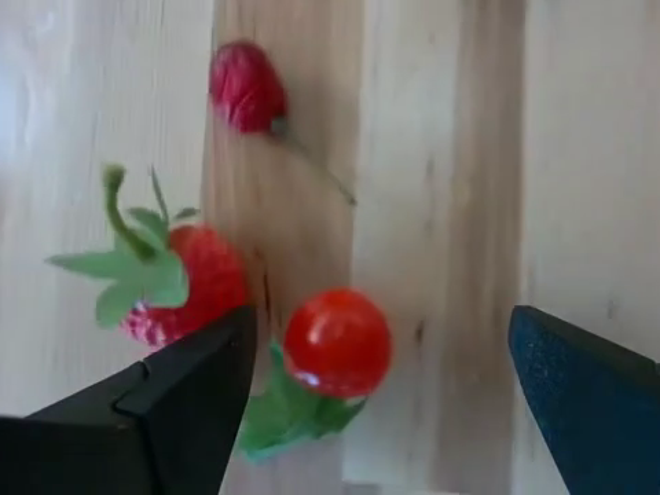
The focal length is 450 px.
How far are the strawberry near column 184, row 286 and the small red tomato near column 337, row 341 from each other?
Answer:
~3.7 centimeters
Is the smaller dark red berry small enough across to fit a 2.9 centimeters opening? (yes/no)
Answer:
Yes
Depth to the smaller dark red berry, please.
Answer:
~11.1 centimeters
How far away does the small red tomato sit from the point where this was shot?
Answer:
~10.1 centimeters
